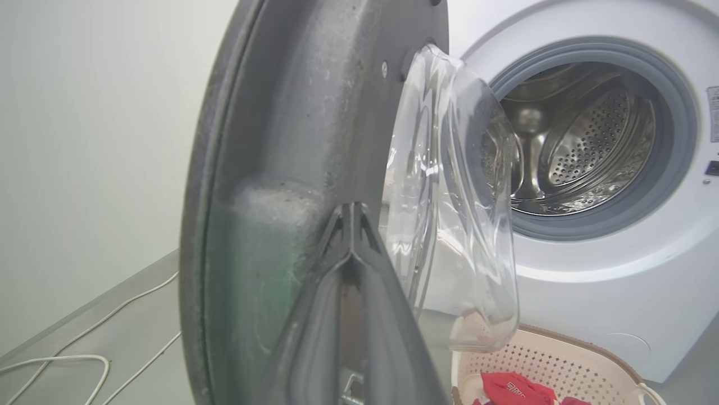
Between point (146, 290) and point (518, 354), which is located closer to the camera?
point (518, 354)

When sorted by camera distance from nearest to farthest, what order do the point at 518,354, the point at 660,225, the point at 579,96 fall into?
the point at 660,225
the point at 518,354
the point at 579,96

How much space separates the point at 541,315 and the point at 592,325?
0.093 meters

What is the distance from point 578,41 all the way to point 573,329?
21.43 inches

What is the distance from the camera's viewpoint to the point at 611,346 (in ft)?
1.758

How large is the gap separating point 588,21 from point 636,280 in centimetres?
44.6

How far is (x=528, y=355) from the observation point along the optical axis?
54.9cm

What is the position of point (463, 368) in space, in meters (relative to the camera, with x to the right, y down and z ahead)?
(0.201, 0.330, 0.517)

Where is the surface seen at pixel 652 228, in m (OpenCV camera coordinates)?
(0.505, 0.057, 0.449)

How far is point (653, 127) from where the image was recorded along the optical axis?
41.3 cm

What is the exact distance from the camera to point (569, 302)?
0.535 m

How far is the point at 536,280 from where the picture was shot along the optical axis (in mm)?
541

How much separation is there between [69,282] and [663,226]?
4.696ft

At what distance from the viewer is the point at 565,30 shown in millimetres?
401

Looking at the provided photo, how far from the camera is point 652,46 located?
365 millimetres

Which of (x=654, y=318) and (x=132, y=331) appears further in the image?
(x=132, y=331)

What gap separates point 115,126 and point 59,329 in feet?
2.018

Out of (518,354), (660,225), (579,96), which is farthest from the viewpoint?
(579,96)

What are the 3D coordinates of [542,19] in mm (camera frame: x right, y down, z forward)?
(281, -266, 406)

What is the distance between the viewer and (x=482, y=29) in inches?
16.85

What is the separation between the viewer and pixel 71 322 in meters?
0.770

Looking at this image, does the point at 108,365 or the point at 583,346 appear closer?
the point at 583,346

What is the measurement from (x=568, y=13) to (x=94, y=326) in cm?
129.1
